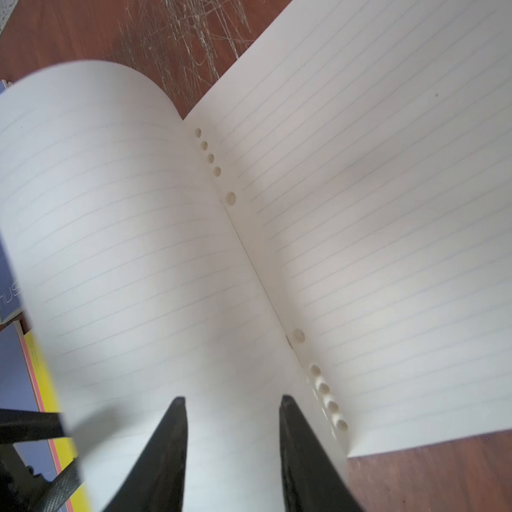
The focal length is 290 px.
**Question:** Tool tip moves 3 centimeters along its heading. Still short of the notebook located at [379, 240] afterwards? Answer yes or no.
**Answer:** yes

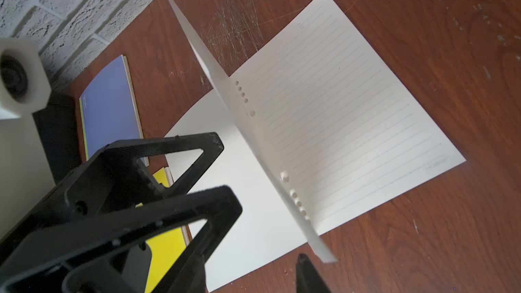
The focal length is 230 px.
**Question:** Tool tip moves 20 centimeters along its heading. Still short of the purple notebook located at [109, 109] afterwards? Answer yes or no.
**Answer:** yes

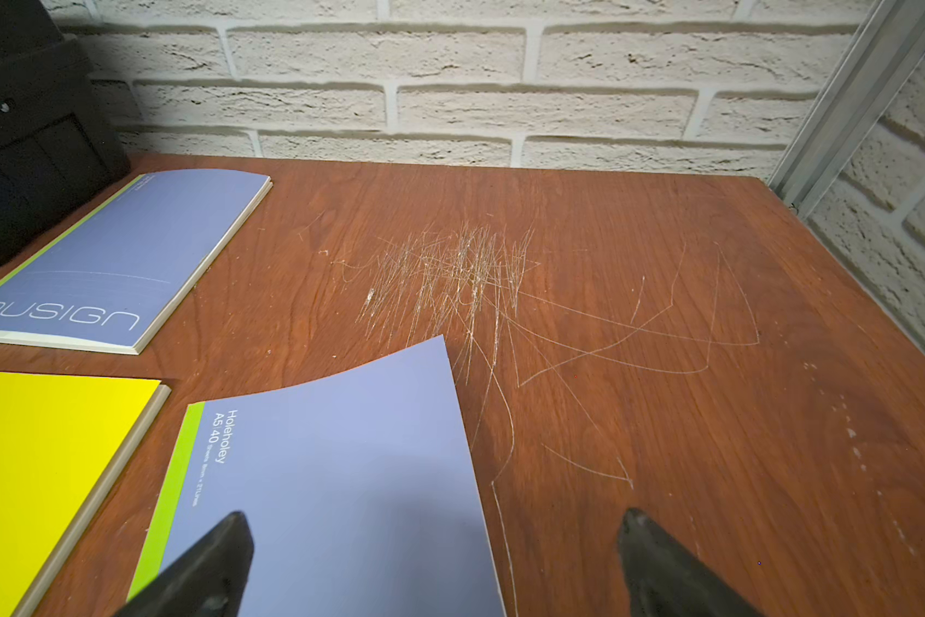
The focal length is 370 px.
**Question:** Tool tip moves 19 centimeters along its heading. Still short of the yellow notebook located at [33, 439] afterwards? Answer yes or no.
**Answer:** no

